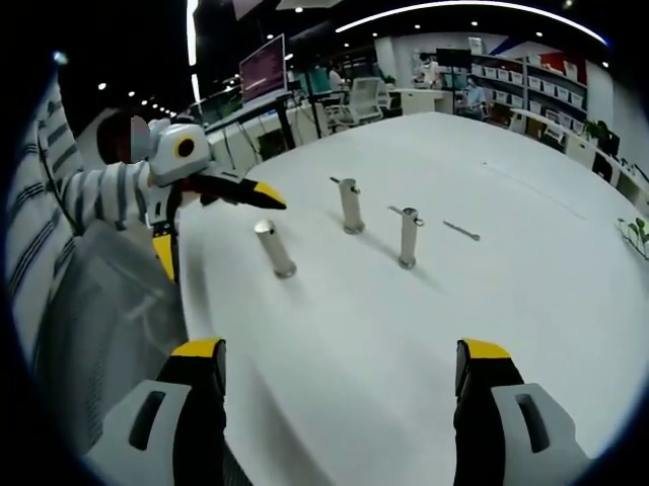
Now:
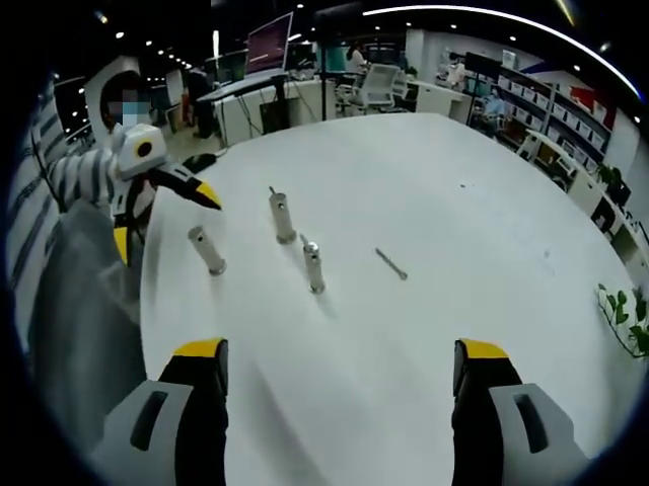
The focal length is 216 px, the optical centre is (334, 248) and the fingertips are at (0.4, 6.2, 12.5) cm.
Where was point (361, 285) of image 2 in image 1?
[445, 252]
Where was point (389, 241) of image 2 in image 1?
[450, 213]
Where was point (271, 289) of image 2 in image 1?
[359, 275]
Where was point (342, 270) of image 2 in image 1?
[423, 244]
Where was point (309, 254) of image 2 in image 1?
[410, 217]
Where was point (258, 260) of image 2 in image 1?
[332, 253]
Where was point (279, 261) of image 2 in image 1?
[356, 248]
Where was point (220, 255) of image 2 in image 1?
[288, 255]
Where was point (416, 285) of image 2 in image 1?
[487, 243]
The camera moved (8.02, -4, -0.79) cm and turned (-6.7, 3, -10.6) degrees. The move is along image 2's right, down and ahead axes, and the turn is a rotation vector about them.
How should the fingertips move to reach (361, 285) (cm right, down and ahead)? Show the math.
Same point in image 1: (445, 252)
Lens distortion: too large to triangulate
Depth: about 22.8 cm
Right of the camera: about 3.0 cm
Down from the camera: about 4.0 cm
Offset = (right, down, depth) - fingertips = (3.0, 4.0, 22.8) - (0.4, 6.2, 12.5) = (2.6, -2.2, 10.3) cm
Between the fingers? no
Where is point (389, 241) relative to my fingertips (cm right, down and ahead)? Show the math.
Same point in image 1: (450, 213)
Lens distortion: too large to triangulate
Depth: about 26.9 cm
Right of the camera: about 7.1 cm
Down from the camera: about -0.9 cm
Offset = (right, down, depth) - fingertips = (7.1, -0.9, 26.9) - (0.4, 6.2, 12.5) = (6.7, -7.1, 14.4) cm
Between the fingers? no
